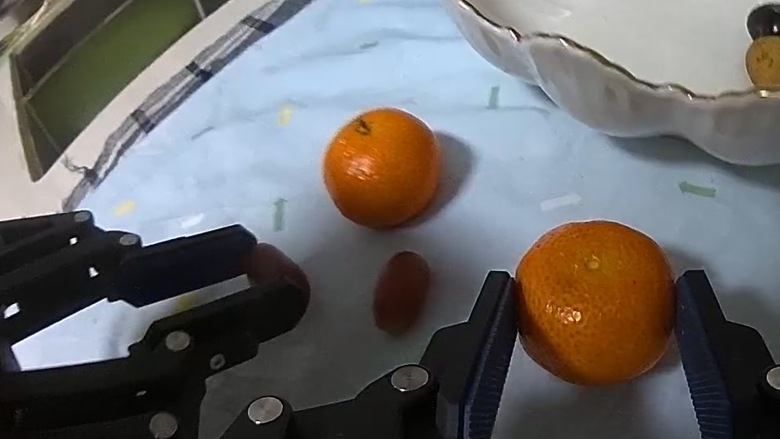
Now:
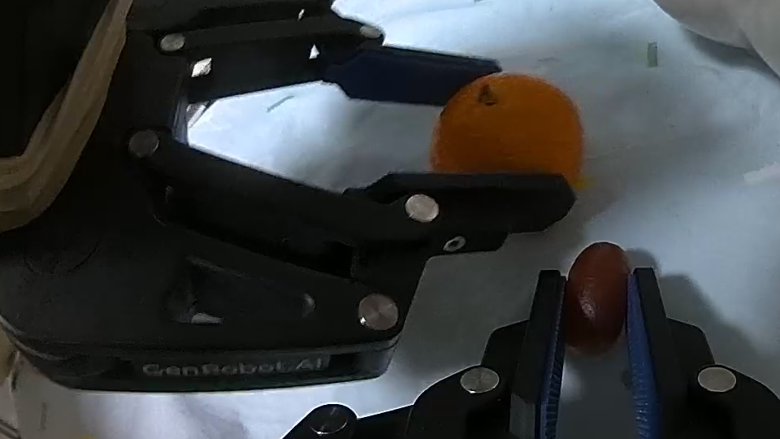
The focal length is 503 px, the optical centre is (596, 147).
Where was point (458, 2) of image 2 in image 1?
[349, 48]
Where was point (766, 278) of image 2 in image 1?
hidden
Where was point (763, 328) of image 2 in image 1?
hidden
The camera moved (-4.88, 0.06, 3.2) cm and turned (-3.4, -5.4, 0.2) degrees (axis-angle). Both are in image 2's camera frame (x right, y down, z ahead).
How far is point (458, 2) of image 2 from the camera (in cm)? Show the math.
Same point in image 1: (349, 48)
Lens distortion: too large to triangulate
Estimated depth ≈ 23.6 cm
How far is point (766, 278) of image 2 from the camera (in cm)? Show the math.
Same point in image 1: hidden, so can't triangulate
Estimated depth ≈ 13.0 cm
